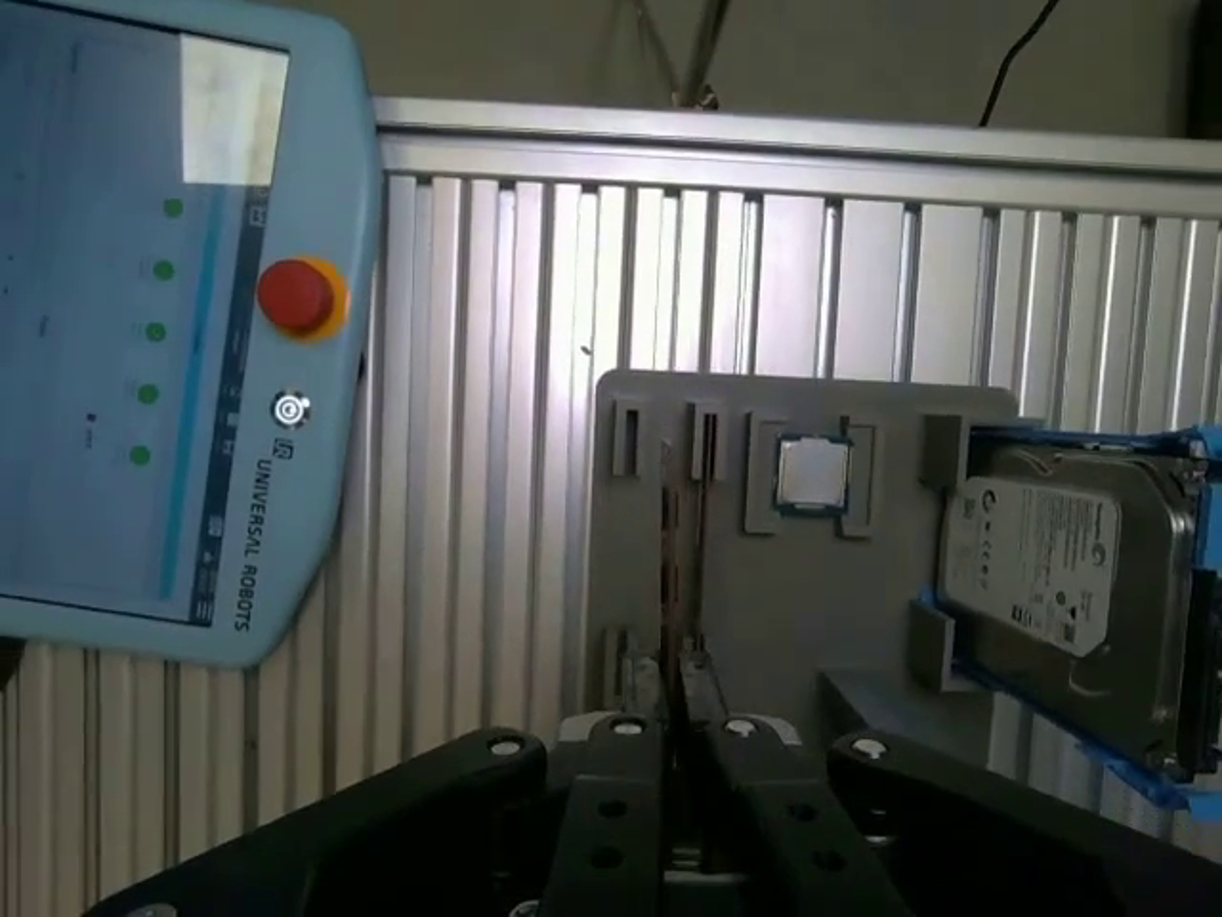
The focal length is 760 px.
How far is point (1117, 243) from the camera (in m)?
0.372
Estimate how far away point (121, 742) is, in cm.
37.8
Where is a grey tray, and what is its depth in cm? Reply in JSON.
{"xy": [764, 593], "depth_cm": 37.2}
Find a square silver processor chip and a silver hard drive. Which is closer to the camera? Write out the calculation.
Square silver processor chip: at (812, 474), depth ≈ 35.8 cm
Silver hard drive: at (1058, 574), depth ≈ 28.3 cm
Depths: 28.3 < 35.8
Closer: silver hard drive
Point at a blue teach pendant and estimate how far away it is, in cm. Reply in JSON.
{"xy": [170, 327], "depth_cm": 33.4}
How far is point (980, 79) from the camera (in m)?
0.949
